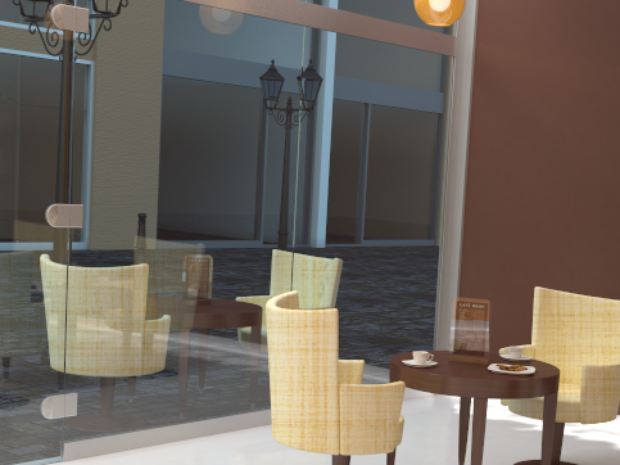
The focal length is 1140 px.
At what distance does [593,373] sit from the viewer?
5921 millimetres

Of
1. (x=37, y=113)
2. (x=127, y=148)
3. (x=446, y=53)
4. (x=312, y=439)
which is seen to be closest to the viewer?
(x=312, y=439)

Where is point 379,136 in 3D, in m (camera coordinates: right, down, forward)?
(0.47, -0.65, 7.78)

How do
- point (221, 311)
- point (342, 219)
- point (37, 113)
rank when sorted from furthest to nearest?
1. point (342, 219)
2. point (221, 311)
3. point (37, 113)

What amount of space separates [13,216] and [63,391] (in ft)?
3.17

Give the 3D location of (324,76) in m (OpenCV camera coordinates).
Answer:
(0.10, -0.99, 7.36)

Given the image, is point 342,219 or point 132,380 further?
point 342,219

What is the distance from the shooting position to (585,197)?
302 inches

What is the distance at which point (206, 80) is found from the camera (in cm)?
667

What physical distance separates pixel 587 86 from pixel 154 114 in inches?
119

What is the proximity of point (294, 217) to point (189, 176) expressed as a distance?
34.9 inches

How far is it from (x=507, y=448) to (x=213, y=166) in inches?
96.1

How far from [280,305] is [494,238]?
308 centimetres

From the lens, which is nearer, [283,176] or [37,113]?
[37,113]

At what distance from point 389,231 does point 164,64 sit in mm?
2193

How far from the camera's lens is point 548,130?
7888mm

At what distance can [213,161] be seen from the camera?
675 centimetres

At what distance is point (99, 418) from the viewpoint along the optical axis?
6311mm

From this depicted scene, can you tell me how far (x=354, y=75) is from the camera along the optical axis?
756 cm

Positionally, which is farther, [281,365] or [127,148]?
[127,148]

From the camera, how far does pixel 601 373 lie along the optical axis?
5.94 meters

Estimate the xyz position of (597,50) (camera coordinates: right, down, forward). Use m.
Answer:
(1.94, -1.23, 7.62)

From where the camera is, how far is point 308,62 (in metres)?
7.25
